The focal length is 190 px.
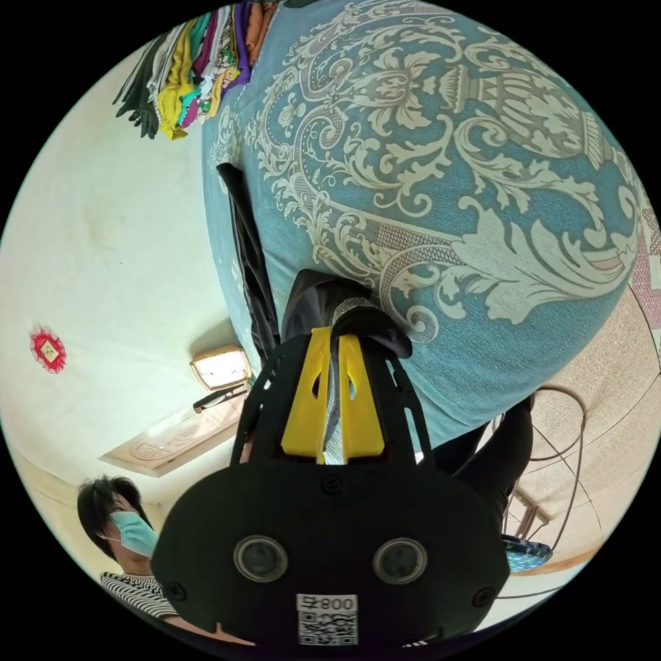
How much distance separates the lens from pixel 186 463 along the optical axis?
6.195 feet

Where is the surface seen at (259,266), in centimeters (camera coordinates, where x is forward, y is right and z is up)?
(40.6, -16.6, 15.9)

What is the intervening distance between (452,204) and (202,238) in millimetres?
1037

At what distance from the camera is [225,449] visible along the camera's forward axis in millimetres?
2361

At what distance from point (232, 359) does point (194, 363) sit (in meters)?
0.280

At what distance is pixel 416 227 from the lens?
13.4 cm

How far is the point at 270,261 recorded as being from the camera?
37.8cm

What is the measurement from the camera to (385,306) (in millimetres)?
198

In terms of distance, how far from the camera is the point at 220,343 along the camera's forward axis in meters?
1.256

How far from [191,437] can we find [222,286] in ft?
6.900

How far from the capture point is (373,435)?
0.064 meters

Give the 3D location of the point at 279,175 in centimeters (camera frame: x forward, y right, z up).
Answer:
(22.8, -8.1, 24.3)

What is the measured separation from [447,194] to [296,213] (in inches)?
8.42

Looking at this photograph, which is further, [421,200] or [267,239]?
[267,239]

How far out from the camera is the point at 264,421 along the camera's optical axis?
0.066 meters

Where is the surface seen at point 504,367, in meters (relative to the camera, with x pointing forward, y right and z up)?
(0.118, 0.139, -0.025)

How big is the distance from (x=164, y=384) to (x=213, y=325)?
0.632 m

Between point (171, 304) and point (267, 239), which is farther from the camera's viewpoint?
point (171, 304)

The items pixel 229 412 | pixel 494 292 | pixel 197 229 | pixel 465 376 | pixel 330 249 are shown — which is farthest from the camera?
pixel 229 412

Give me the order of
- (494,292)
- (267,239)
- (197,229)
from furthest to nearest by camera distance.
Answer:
(197,229)
(267,239)
(494,292)

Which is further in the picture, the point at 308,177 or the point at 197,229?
the point at 197,229

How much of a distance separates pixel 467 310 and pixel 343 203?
162 millimetres

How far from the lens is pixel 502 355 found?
116mm
